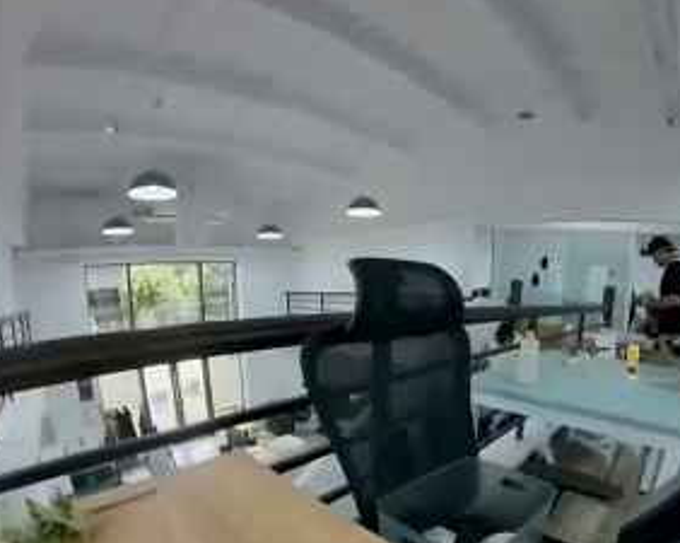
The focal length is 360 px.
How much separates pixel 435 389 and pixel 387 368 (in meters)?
0.169

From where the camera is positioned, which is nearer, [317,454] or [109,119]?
[317,454]

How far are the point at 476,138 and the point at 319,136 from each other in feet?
7.944

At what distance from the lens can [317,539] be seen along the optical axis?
404 millimetres

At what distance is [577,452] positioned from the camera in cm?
204.5

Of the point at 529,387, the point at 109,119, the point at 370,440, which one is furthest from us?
the point at 109,119

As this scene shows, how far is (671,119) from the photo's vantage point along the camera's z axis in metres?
3.519

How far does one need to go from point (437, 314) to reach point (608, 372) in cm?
111.8

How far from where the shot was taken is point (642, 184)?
155.47 inches

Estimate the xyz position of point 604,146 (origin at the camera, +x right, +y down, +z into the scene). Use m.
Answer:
(3.415, -1.930, 4.308)

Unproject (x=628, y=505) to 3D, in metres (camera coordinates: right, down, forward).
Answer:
(1.625, 1.214, 1.348)

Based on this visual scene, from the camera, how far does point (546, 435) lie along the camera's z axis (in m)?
2.037

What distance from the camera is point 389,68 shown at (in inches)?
168.08

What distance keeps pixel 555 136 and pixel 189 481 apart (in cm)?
586.0

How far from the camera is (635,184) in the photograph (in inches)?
158.27

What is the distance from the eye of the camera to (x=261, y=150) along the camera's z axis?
5982mm

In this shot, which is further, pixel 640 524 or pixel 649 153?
pixel 649 153

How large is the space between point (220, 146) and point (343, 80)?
203.1 cm

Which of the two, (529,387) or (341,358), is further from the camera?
(529,387)

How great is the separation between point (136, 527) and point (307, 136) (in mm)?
6025

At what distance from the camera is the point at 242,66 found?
425.1 centimetres

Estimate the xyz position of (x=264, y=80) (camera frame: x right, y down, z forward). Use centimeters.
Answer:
(-95.4, -238.1, 459.2)

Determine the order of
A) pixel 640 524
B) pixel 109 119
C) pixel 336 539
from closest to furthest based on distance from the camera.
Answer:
pixel 640 524
pixel 336 539
pixel 109 119
